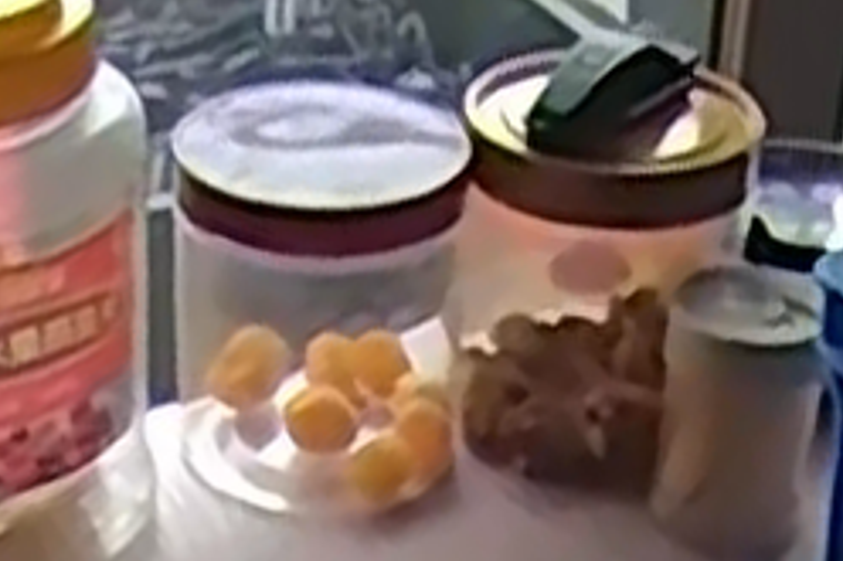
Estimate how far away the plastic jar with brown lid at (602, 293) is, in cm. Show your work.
Edge pixels: (587, 42), (587, 491)
Physical size: about 13.5 cm
Apparent size = 491 - 42 = 449 px
Focal length: about 2240 px
Depth = focal length * physical size / apparent size = 2240 * 13.5 / 449 = 67.3 cm
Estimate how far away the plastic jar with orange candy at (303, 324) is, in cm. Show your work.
Edge pixels: (314, 79), (317, 515)
Physical size: about 12.8 cm
Apparent size = sqrt((317 - 314)^2 + (515 - 79)^2) = 436 px
Depth = focal length * physical size / apparent size = 2240 * 12.8 / 436 = 65.8 cm
